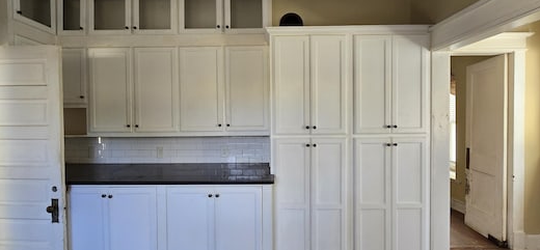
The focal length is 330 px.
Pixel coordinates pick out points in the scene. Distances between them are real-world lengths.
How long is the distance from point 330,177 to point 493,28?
4.85 ft

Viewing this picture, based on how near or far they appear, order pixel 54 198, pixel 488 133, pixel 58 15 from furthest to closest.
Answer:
pixel 488 133 > pixel 58 15 > pixel 54 198

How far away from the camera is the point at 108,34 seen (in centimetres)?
304

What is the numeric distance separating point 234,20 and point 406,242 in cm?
245

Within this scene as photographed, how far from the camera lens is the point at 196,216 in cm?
257

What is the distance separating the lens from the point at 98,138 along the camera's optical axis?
132 inches

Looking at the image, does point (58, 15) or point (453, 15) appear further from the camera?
point (58, 15)

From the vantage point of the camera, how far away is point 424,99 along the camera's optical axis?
2.70 metres

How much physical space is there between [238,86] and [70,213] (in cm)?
171

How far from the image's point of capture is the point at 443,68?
271 centimetres

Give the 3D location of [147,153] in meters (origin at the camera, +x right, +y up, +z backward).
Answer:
(-1.24, -0.29, -3.36)

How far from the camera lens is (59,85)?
2327mm

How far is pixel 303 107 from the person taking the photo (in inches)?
106

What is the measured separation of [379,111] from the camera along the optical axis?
2.70 m

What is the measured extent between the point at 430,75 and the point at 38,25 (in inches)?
130

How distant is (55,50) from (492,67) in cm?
417

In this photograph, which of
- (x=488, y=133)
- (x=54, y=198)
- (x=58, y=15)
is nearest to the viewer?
(x=54, y=198)

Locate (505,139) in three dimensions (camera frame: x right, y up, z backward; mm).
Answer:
(2451, -152, -3532)

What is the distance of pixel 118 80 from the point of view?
3.05 m

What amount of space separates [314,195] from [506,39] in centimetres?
259

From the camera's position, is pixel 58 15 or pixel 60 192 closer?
pixel 60 192

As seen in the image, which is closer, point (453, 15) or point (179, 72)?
point (453, 15)

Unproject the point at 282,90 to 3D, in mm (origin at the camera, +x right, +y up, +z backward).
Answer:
(102, 276, -2698)
